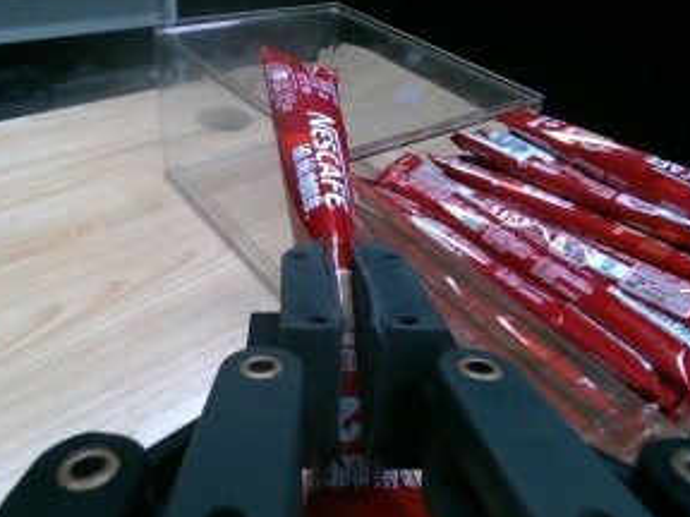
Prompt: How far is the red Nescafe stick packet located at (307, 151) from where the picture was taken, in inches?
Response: Roughly 5.7 in from the viewpoint.

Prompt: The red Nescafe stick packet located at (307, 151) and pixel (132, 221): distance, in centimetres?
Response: About 23.6 cm.

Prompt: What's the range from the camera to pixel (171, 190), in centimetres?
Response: Estimated at 37.2 cm.

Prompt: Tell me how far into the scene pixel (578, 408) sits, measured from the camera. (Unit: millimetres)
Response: Roughly 189 mm.

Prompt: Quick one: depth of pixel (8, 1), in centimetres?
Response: I'd say 137.3 cm.

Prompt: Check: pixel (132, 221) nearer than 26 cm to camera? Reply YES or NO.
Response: NO

